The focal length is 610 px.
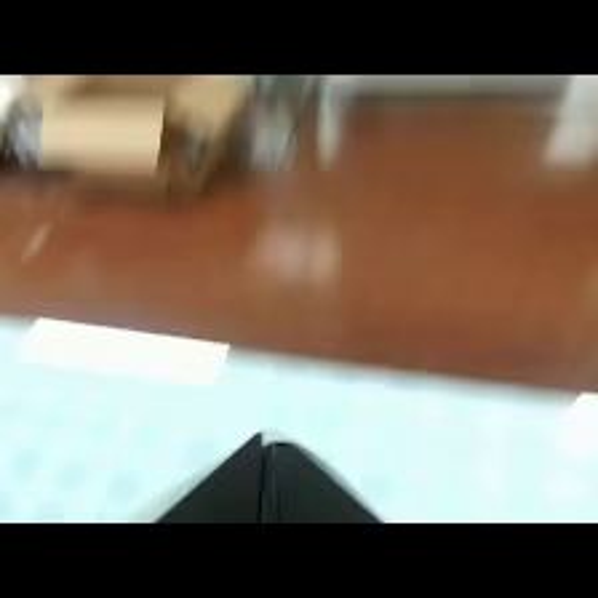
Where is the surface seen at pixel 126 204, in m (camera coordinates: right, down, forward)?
(-0.551, -0.537, 2.548)

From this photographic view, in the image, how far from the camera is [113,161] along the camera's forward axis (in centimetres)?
251.1

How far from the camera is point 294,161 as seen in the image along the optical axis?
2623 millimetres

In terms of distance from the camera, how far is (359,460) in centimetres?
74.0

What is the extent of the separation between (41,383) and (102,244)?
60.98 inches

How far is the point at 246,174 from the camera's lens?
259.8 centimetres

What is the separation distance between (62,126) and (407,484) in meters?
2.335

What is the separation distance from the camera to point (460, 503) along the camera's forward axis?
68.2 centimetres

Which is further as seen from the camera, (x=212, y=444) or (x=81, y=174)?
(x=81, y=174)

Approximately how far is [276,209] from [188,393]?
1625mm

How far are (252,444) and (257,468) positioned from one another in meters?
0.021

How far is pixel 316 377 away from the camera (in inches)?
33.12

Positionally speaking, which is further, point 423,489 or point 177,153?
point 177,153

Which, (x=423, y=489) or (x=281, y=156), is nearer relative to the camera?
(x=423, y=489)

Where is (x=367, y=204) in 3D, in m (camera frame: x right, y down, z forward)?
(0.403, -0.482, 2.285)

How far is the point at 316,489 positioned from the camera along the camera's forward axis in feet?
0.487

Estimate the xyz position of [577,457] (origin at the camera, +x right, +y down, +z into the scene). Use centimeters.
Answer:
(36.0, 14.1, 69.5)

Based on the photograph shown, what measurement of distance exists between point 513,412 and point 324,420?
232mm

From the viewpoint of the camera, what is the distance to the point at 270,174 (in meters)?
2.572

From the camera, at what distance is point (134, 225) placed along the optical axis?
2434mm

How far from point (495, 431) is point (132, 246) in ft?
6.031
